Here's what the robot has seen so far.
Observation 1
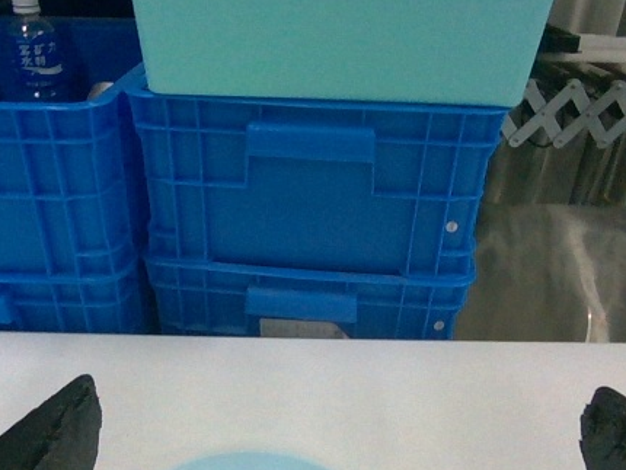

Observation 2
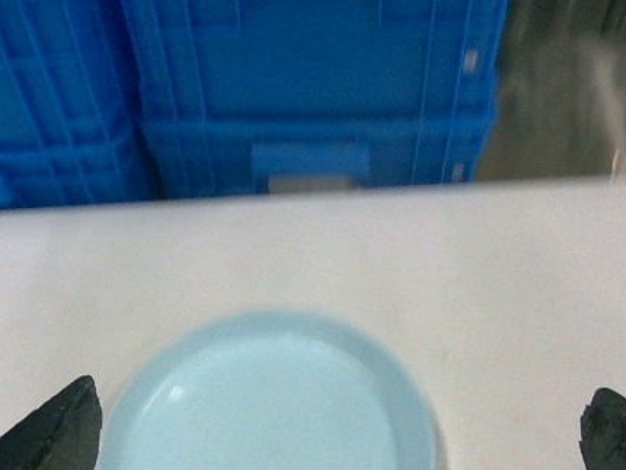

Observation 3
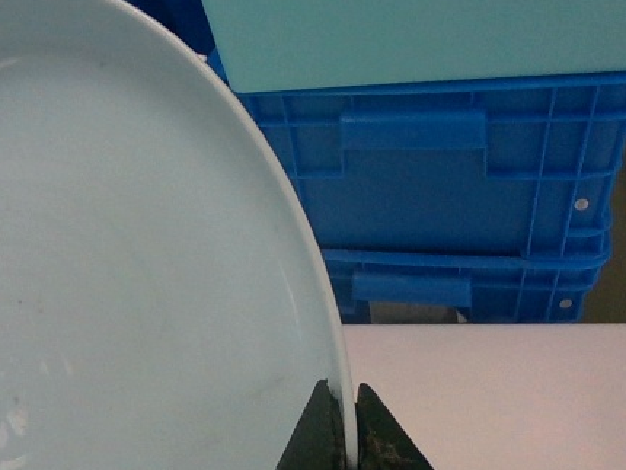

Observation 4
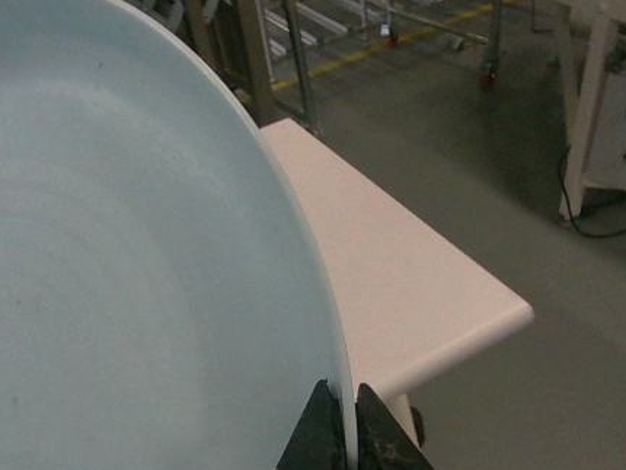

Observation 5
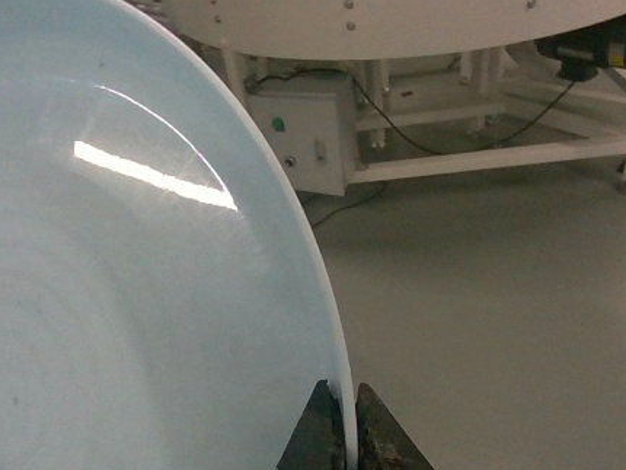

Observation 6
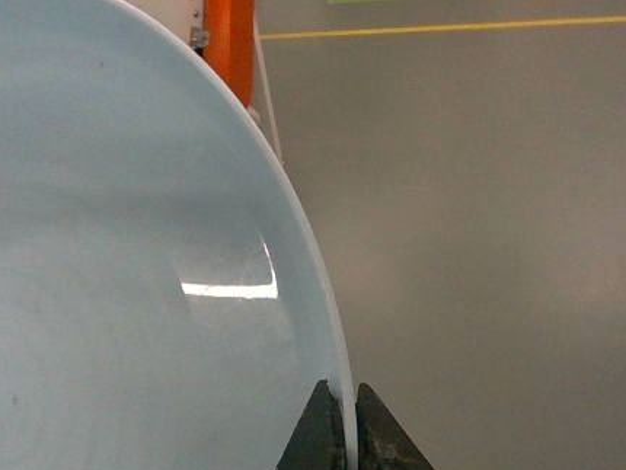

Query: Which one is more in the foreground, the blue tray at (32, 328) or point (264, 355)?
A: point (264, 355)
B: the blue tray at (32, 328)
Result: A
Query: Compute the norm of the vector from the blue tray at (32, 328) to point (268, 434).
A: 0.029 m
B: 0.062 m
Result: B
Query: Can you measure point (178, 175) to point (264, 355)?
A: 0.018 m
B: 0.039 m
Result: B
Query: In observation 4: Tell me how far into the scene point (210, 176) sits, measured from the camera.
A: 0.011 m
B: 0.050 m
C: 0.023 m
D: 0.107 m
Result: D
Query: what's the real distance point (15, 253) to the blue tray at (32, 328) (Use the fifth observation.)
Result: 0.018 m
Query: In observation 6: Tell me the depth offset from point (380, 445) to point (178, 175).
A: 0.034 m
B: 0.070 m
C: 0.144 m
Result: A
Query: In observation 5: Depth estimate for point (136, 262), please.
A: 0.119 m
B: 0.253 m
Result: A
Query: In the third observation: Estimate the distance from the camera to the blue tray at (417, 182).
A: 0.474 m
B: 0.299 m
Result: A
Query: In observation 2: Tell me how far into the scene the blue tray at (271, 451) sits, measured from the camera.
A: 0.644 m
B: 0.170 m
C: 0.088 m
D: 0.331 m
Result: D
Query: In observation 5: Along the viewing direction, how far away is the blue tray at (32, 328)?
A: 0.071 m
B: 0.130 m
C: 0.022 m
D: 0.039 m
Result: B
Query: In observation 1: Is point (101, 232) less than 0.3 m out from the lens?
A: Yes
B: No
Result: B
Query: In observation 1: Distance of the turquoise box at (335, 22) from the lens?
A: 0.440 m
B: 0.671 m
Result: A
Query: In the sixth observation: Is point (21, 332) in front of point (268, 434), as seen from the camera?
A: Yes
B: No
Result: B
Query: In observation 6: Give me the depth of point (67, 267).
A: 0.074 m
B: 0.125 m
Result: B
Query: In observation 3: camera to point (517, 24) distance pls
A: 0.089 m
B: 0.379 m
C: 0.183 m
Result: B
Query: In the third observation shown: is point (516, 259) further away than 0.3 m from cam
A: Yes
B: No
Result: A
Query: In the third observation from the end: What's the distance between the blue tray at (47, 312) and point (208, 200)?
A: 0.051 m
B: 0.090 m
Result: A
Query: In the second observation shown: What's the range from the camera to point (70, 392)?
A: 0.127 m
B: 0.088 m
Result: B
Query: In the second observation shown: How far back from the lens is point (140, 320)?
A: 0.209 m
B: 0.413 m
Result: B
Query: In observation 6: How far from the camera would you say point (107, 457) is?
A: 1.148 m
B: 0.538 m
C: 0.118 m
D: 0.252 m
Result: C
